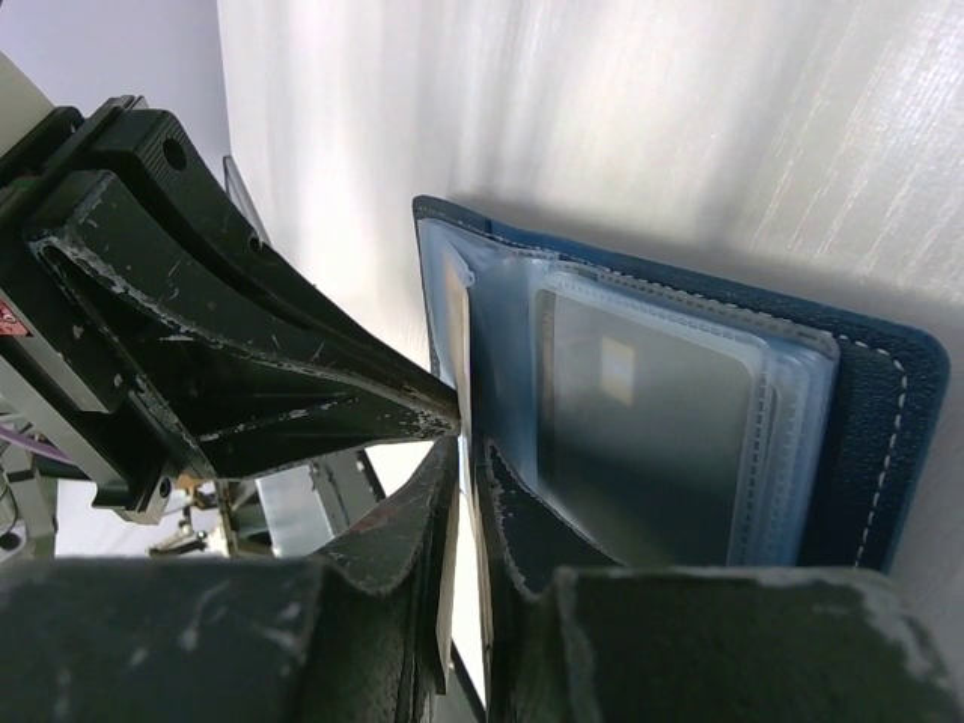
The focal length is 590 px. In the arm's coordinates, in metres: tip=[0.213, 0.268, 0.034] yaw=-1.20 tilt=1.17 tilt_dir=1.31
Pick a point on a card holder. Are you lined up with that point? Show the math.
Card holder: pixel (884, 395)
Where the gripper would land, going straight down: (550, 428)
Gap right in the image ≈ 0.083 m
Gap up in the image ≈ 0.037 m
Image right, in the arm's axes = (cos(yaw), sin(yaw)) = (cos(-1.20), sin(-1.20)) = (0.362, -0.932)
Image up, in the arm's axes = (-sin(yaw), cos(yaw)) = (0.932, 0.362)
Move = gap right × image right + gap up × image up = 0.083 × (0.362, -0.932) + 0.037 × (0.932, 0.362) = (0.065, -0.064) m
Target = tip + move = (0.213, 0.268) + (0.065, -0.064) = (0.278, 0.204) m
Length of the move = √(0.065² + (-0.064)²) = 0.091 m
Lined up (within 0.02 m)? 0.091 ≥ 0.02, so no
